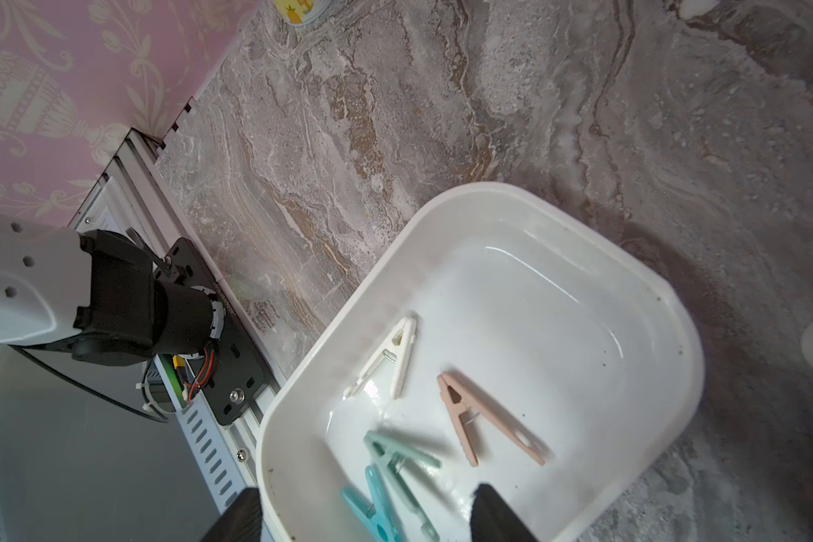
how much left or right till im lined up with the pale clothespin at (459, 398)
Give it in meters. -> right by 0.069
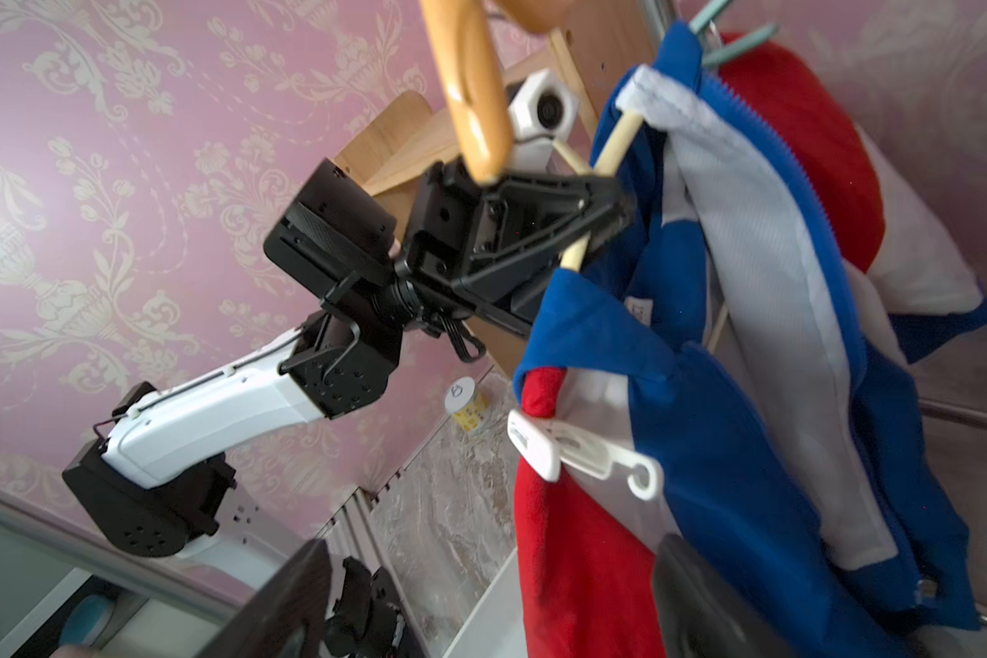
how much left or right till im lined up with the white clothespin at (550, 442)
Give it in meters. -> right by 0.023
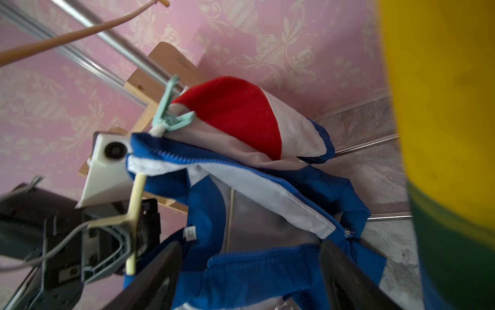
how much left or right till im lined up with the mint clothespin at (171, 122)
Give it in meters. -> left by 0.076
